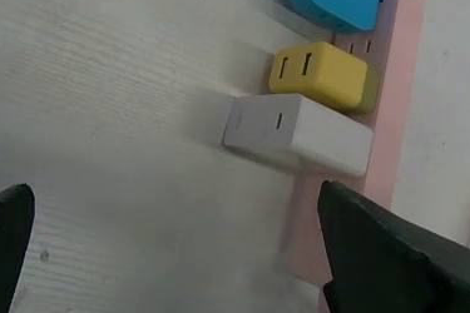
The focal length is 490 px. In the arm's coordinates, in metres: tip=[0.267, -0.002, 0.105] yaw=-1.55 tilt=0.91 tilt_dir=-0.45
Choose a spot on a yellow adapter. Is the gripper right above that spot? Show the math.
Yellow adapter: pixel (322, 71)
Spot straight below the gripper: (82, 147)
Gap right in the image ≈ 0.108 m
Gap up in the image ≈ 0.036 m
Image right, in the arm's axes = (cos(yaw), sin(yaw)) = (cos(-1.55), sin(-1.55)) = (0.021, -1.000)
Image up, in the arm's axes = (-sin(yaw), cos(yaw)) = (1.000, 0.021)
Move = gap right * image right + gap up * image up = 0.108 * (0.021, -1.000) + 0.036 * (1.000, 0.021) = (0.038, -0.107) m
New position = tip + move = (0.267, -0.002) + (0.038, -0.107) = (0.305, -0.109) m
Length of the move = sqrt(0.038^2 + (-0.107)^2) = 0.114 m
Lined up (within 0.02 m)? 0.114 >= 0.02, so no
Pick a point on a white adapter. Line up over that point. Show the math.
White adapter: pixel (268, 124)
Spot straight below the gripper: (82, 147)
Gap right in the image ≈ 0.084 m
Gap up in the image ≈ 0.009 m
Image right, in the arm's axes = (cos(yaw), sin(yaw)) = (cos(-1.55), sin(-1.55)) = (0.021, -1.000)
Image up, in the arm's axes = (-sin(yaw), cos(yaw)) = (1.000, 0.021)
Move = gap right * image right + gap up * image up = 0.084 * (0.021, -1.000) + 0.009 * (1.000, 0.021) = (0.011, -0.084) m
New position = tip + move = (0.267, -0.002) + (0.011, -0.084) = (0.278, -0.086) m
Length of the move = sqrt(0.011^2 + (-0.084)^2) = 0.085 m
Lined up to begin with (within 0.02 m)? 0.085 >= 0.02, so no
